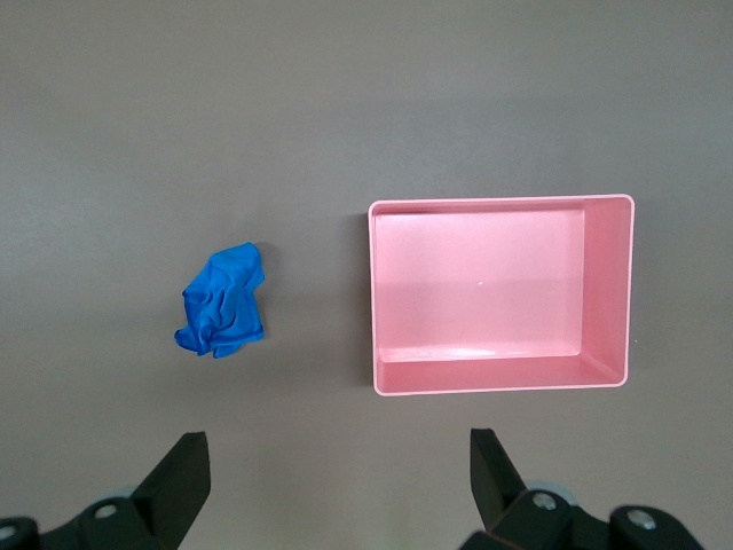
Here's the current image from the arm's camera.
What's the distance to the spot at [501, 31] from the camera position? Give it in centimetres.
approx. 58.6 centimetres

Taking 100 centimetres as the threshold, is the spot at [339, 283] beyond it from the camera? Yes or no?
no

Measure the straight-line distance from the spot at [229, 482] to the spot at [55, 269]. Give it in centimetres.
approx. 39.6 centimetres

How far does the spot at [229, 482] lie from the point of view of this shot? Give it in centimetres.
approx. 65.7 centimetres

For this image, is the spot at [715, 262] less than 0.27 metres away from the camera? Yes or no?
no

